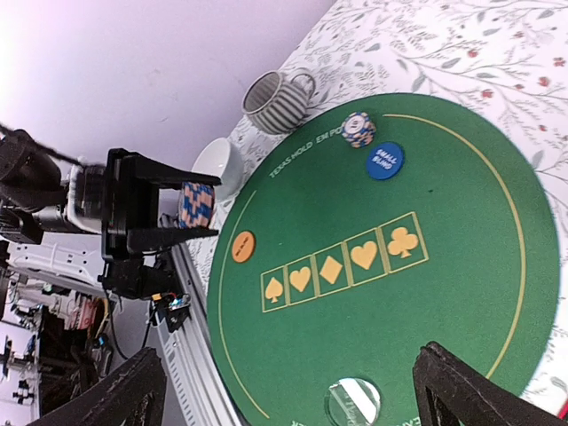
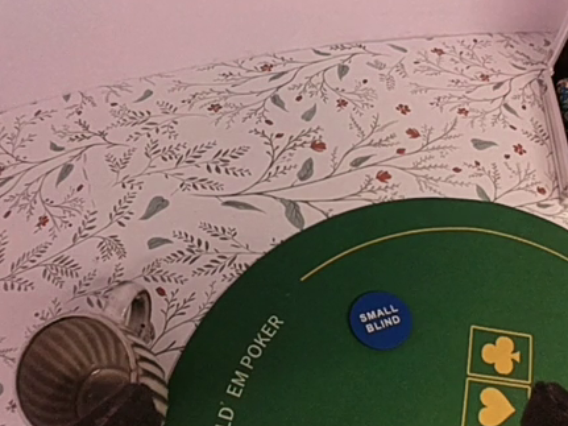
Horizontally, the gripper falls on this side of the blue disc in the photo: left
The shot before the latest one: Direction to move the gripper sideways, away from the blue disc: left.
